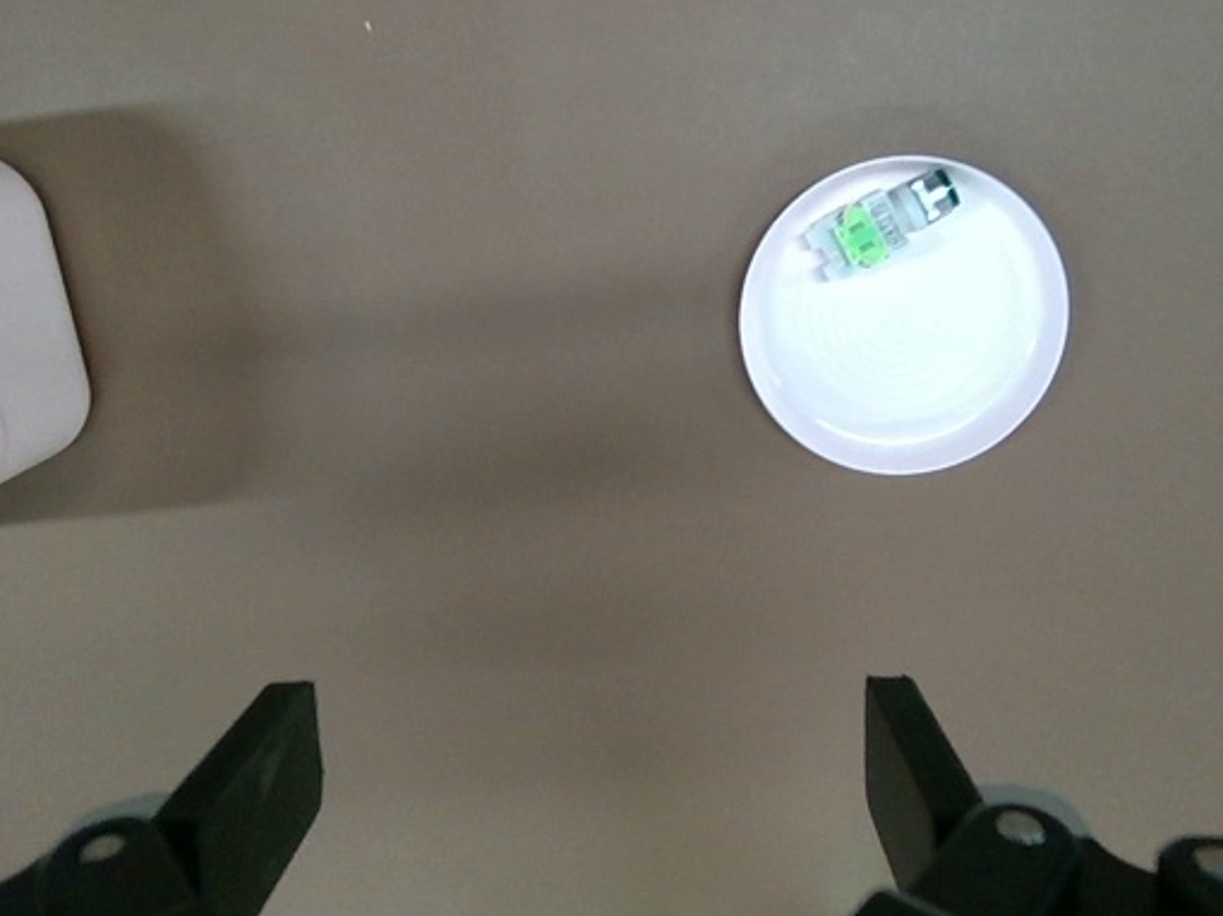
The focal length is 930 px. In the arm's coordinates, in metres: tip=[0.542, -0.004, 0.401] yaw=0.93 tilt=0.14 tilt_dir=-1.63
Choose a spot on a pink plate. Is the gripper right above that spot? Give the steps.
Pink plate: pixel (905, 317)
Going straight down, the gripper lands at: (706, 329)
Gap right in the picture ≈ 0.117 m
Gap up in the picture ≈ 0.009 m
Picture right, in the arm's axes = (cos(yaw), sin(yaw)) = (cos(0.93), sin(0.93)) = (0.598, 0.802)
Picture up, in the arm's axes = (-sin(yaw), cos(yaw)) = (-0.802, 0.598)
Move = gap right × picture right + gap up × picture up = 0.117 × (0.598, 0.802) + 0.009 × (-0.802, 0.598) = (0.063, 0.099) m
Goal = tip + move = (0.542, -0.004) + (0.063, 0.099) = (0.605, 0.095) m
Distance to move = √(0.063² + 0.099²) = 0.117 m
Lined up (within 0.02 m)? 0.117 ≥ 0.02, so no
